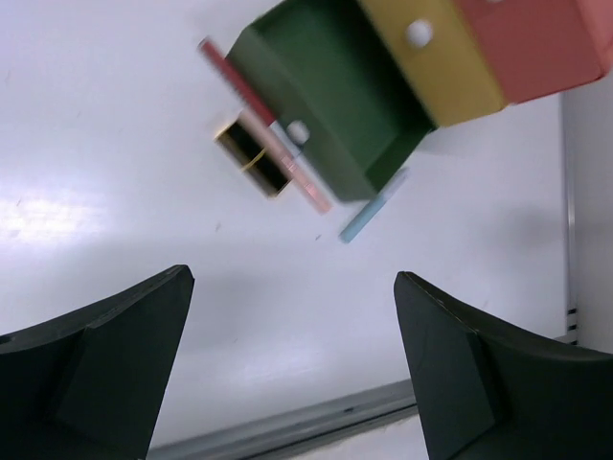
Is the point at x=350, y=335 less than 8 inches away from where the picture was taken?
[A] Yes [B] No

[B]

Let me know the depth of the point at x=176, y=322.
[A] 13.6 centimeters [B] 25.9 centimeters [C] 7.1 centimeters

[A]

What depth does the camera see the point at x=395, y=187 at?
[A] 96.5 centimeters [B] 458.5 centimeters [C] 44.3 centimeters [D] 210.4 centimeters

[C]

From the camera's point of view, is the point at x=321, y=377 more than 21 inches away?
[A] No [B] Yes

[A]

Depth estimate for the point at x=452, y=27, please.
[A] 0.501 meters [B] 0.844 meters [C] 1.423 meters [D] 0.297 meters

[D]

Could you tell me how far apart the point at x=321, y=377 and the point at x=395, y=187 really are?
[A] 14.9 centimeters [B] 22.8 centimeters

[B]

